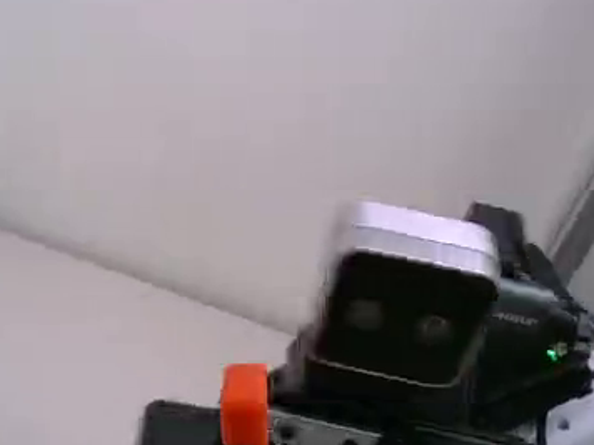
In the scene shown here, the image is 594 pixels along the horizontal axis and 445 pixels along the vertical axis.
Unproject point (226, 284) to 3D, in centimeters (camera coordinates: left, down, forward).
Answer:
(10.9, 9.4, 98.8)

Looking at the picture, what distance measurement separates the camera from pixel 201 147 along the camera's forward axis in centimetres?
90.2

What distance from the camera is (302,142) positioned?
2.917ft

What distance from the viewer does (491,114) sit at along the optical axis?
85.8 centimetres

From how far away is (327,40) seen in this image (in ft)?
2.727

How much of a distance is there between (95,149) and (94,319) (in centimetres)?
24.0

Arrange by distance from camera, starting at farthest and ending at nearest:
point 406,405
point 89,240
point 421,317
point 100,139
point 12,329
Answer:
point 89,240 > point 100,139 > point 12,329 > point 406,405 > point 421,317

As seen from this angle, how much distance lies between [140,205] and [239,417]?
35.17 inches

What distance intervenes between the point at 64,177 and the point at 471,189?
0.576m

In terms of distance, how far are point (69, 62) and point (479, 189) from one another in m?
0.578

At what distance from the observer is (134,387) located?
77.0 cm

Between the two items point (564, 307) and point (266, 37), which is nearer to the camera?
point (564, 307)

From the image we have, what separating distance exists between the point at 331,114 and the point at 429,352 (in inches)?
28.13

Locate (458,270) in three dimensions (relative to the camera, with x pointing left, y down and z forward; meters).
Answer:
(-0.040, 0.012, 0.163)

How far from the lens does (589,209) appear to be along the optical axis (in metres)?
0.872

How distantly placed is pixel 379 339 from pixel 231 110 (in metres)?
0.731

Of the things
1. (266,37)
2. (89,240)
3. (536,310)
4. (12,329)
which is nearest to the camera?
(536,310)

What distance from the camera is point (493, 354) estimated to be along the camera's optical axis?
0.850ft

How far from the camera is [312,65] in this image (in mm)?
846

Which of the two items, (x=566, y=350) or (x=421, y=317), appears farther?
(x=566, y=350)

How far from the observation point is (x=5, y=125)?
904 mm

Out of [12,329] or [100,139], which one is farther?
[100,139]

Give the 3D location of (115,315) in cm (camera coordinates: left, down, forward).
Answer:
(25.0, 12.9, 88.2)
